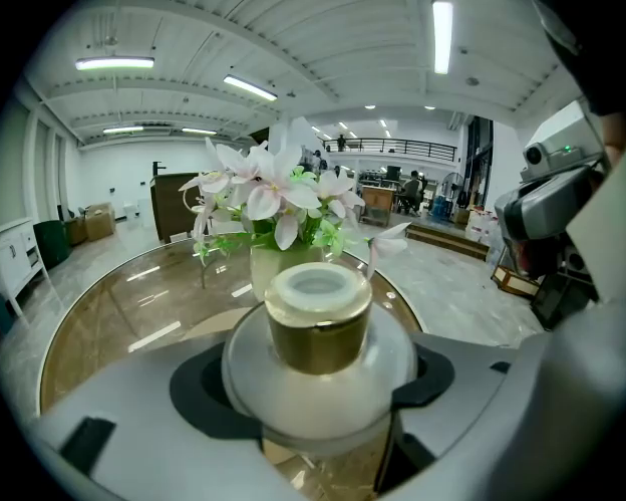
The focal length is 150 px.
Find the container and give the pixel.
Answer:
(319, 338)

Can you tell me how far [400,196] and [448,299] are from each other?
3078 millimetres

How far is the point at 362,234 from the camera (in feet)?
7.947

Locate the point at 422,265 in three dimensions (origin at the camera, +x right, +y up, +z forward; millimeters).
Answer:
(1181, -162, 1416)

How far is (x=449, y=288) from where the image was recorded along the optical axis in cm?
101.7

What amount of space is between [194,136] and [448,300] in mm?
7610

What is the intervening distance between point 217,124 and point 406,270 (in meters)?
6.498

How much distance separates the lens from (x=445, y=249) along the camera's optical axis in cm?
197.4

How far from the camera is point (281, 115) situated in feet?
11.786

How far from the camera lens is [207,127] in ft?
12.002

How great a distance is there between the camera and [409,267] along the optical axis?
4.466ft

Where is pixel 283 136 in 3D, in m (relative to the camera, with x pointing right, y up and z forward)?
(-0.895, 3.411, 3.865)

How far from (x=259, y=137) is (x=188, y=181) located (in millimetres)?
5260

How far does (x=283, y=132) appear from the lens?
3.858m

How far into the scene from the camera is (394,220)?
2973 millimetres
